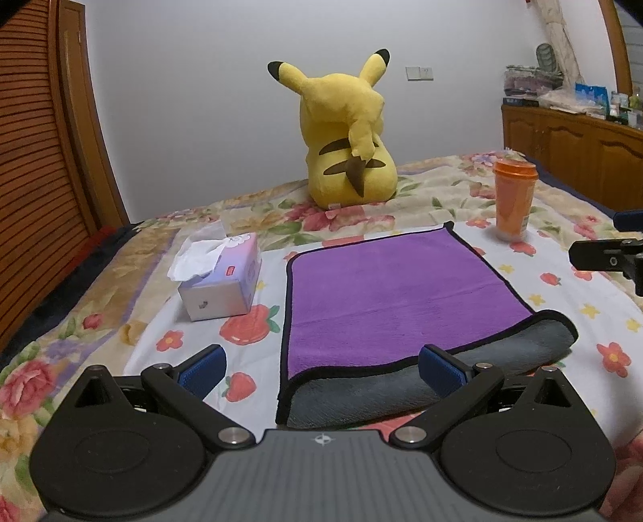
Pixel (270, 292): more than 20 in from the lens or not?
no

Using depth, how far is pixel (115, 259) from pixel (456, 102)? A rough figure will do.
That's roughly 76 in.

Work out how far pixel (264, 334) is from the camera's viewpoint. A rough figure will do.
It's roughly 14 in from the lens.

